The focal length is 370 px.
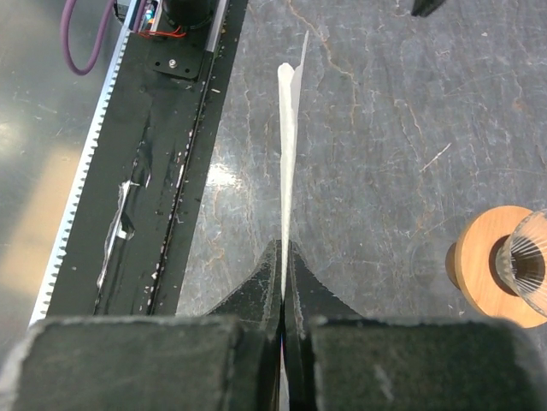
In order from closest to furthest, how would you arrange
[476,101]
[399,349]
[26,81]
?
[399,349] → [26,81] → [476,101]

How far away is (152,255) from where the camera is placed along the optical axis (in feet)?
1.525

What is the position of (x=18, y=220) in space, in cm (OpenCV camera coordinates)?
(-31.0, 1.8, 45.7)

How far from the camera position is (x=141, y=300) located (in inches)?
17.87

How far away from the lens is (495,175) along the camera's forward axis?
1.734ft

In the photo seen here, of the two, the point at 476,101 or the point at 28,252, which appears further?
the point at 476,101

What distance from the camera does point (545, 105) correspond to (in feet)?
1.832

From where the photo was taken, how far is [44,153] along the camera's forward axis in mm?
474

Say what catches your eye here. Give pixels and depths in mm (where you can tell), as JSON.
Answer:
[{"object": "dripper", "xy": [526, 274], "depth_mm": 360}, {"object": "coffee filter", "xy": [288, 154]}]

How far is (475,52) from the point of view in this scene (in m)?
0.565

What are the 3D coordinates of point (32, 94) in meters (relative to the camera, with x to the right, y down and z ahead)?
(-0.312, -0.143, 0.486)

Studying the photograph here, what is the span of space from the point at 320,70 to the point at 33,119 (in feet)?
1.273

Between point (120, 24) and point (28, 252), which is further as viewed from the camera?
point (120, 24)

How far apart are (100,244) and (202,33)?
315 millimetres

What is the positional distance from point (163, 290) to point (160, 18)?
0.368 metres

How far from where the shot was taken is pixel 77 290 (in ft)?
1.467

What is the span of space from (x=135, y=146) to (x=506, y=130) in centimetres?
53.9

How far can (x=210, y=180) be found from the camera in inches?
19.31
